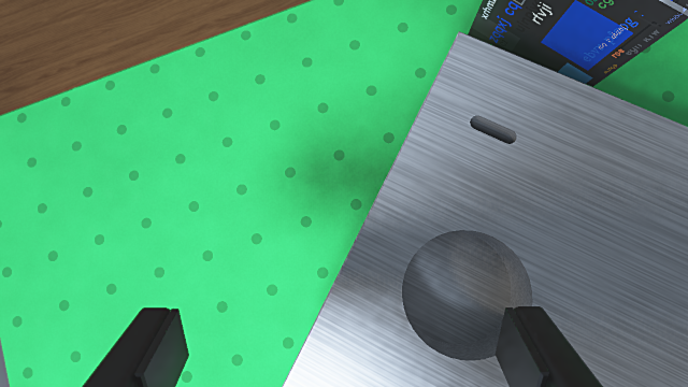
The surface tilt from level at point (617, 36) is 90°.
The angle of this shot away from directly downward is 8°.
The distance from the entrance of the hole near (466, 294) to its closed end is 1.9 cm.
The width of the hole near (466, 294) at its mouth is 3.8 cm.
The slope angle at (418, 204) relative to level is 0°.
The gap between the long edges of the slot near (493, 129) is 0.5 cm.
